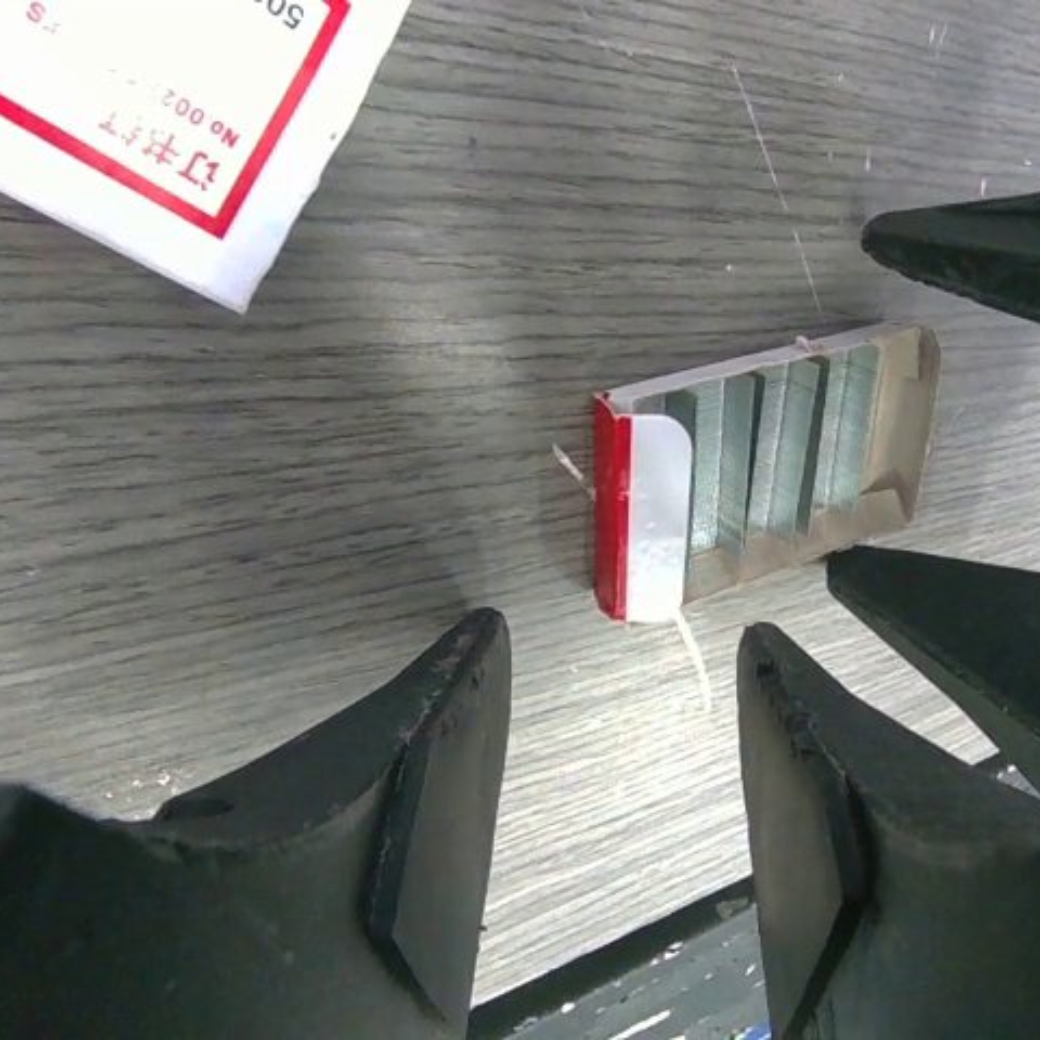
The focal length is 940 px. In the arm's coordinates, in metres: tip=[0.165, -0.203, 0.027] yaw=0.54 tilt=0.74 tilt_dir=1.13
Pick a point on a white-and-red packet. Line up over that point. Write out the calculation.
White-and-red packet: at (150, 113)
Going straight down, the gripper lands at: (560, 595)
Offset right in the image ≈ -0.051 m
Offset up in the image ≈ 0.080 m
Image right, in the arm's axes = (cos(yaw), sin(yaw)) = (cos(0.54), sin(0.54)) = (0.858, 0.514)
Image up, in the arm's axes = (-sin(yaw), cos(yaw)) = (-0.514, 0.858)
Move = offset right · image right + offset up · image up = -0.051 · (0.858, 0.514) + 0.080 · (-0.514, 0.858) = (-0.085, 0.042) m
New position = tip + move = (0.165, -0.203) + (-0.085, 0.042) = (0.080, -0.161) m
Distance to move = √((-0.085)² + 0.042²) = 0.095 m
Already lined up (within 0.02 m)? 0.095 ≥ 0.02, so no
